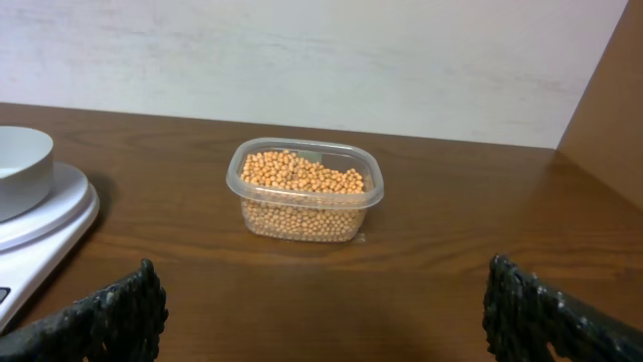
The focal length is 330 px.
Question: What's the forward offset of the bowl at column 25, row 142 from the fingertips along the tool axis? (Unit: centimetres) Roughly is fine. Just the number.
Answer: 23

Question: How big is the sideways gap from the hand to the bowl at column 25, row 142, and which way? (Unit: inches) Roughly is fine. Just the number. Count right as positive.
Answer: -12

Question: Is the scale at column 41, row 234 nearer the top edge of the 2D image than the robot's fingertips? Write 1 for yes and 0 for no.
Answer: 1

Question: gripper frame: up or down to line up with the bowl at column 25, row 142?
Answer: down

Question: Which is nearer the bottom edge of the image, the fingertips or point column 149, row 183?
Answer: the fingertips

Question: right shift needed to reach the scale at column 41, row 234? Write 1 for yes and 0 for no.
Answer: 0

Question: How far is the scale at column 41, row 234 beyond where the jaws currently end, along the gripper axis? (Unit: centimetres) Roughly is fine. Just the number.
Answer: 16

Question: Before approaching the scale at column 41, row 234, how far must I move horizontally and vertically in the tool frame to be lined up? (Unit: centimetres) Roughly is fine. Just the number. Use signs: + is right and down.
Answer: [-24, 9]

